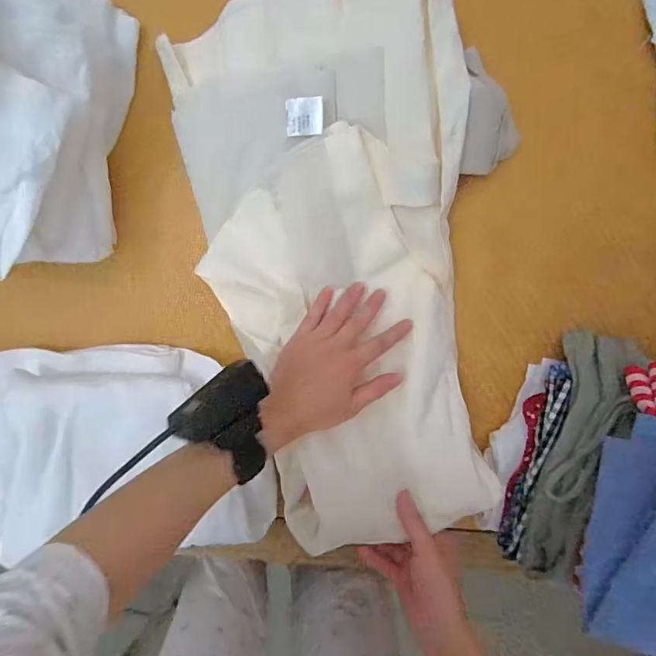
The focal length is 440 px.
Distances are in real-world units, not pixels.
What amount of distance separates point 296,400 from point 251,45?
317 mm

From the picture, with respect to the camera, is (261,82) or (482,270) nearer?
(261,82)

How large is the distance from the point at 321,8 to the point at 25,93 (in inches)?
9.53

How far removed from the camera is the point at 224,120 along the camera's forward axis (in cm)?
40.2

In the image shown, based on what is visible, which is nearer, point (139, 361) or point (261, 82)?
point (261, 82)

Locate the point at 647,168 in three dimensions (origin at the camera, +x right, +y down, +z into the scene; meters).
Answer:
(0.340, -0.170, 0.451)

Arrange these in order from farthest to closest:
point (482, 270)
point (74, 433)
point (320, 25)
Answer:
1. point (482, 270)
2. point (74, 433)
3. point (320, 25)

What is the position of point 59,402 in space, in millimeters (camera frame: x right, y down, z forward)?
(-254, 70, 423)

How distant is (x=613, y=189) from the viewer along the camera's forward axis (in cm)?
45.3

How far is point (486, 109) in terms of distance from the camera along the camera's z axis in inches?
15.39

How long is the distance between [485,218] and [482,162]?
0.217 ft

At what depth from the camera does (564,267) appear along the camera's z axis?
0.48 metres

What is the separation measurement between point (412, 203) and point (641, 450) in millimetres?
310

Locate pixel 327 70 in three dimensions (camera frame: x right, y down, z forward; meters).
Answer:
(0.000, -0.226, 0.371)

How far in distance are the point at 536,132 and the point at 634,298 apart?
219 millimetres

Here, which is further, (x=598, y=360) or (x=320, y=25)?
(x=598, y=360)

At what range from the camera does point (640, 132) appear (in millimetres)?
448

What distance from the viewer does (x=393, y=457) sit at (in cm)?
43.7

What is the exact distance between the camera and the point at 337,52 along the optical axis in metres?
0.37

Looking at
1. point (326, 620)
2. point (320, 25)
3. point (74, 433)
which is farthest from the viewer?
point (326, 620)

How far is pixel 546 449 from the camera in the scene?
46.0cm

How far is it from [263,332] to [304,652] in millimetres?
378

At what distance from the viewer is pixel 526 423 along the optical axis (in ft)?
1.62
